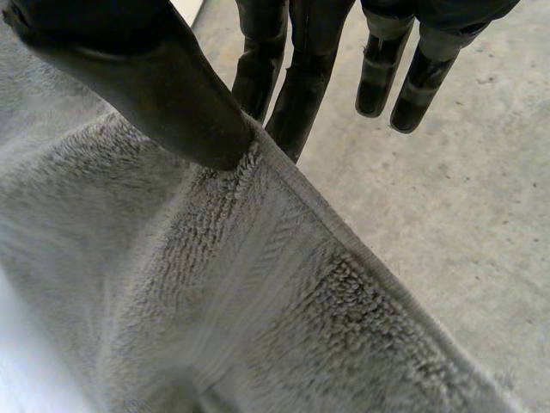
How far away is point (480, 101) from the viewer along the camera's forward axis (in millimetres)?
610

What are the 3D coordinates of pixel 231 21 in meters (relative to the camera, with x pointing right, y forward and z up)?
(-0.108, 0.902, 0.489)

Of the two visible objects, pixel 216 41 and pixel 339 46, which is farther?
pixel 216 41

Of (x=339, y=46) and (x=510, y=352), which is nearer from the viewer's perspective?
(x=510, y=352)

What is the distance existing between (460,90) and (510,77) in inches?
3.06

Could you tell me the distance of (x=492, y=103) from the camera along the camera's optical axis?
600 mm

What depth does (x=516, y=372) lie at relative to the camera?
56.7cm

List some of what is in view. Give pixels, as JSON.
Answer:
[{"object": "towel", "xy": [241, 301]}]

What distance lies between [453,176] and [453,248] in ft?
0.434

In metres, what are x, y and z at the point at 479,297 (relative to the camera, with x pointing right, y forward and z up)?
(0.370, 0.597, -0.166)

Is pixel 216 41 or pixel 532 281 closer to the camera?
pixel 532 281

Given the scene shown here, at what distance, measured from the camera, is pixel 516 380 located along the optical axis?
0.566m

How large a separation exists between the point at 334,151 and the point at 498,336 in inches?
18.09

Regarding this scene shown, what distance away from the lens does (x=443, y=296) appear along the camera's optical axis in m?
0.626

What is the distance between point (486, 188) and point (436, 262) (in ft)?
0.531

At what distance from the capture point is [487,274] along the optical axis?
592 millimetres

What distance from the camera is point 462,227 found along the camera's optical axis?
24.23 inches

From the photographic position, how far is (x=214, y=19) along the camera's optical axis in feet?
3.047
